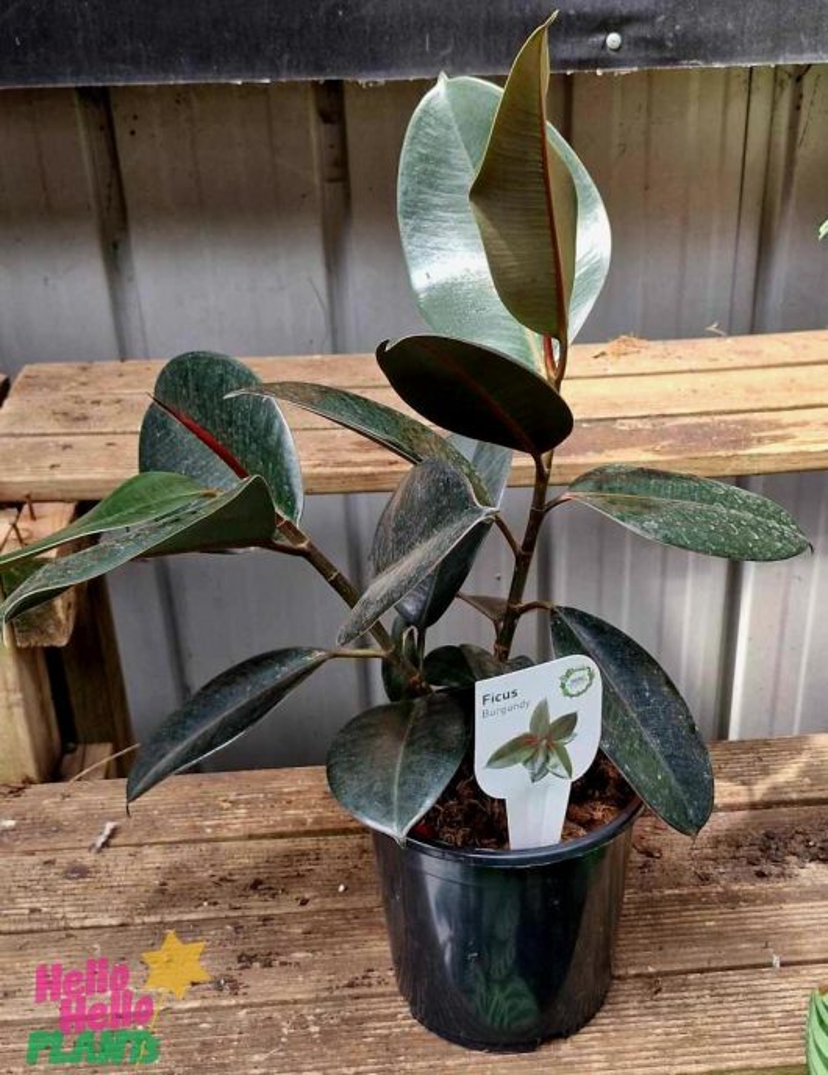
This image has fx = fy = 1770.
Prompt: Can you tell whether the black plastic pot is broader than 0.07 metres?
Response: Yes.

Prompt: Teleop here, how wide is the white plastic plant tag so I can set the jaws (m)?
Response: That'd be about 0.070 metres.

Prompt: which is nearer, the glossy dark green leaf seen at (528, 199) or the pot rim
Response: I'd say the glossy dark green leaf.

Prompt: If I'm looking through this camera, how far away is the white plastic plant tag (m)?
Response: About 1.015 metres from the camera.

